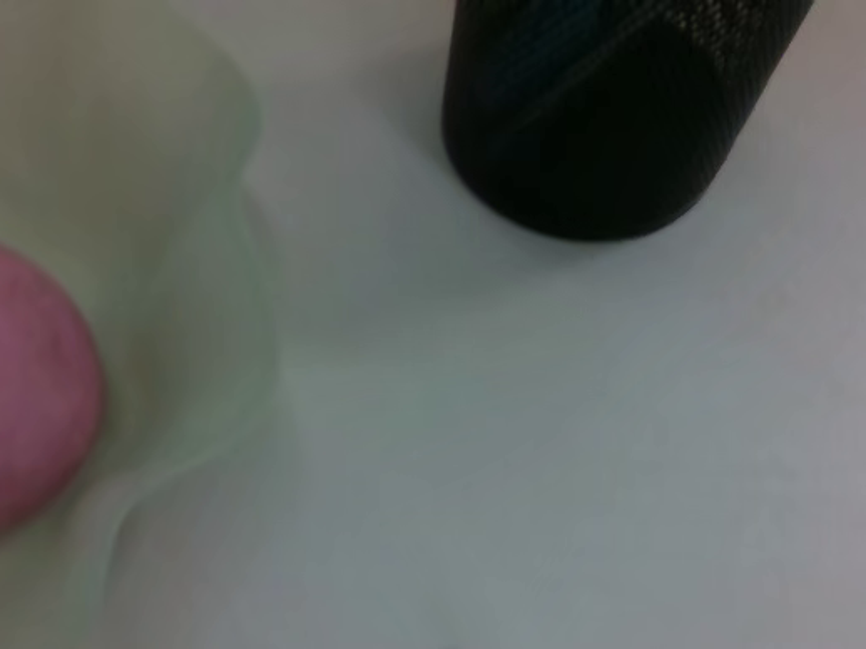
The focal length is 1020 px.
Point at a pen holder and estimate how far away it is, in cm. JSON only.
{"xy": [597, 112], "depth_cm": 22.8}
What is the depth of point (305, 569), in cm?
23.8
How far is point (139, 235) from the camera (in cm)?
25.3
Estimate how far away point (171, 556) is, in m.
0.238
